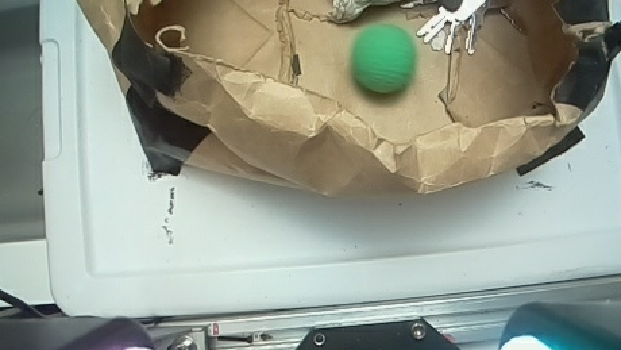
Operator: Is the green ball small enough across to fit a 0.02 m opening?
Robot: no
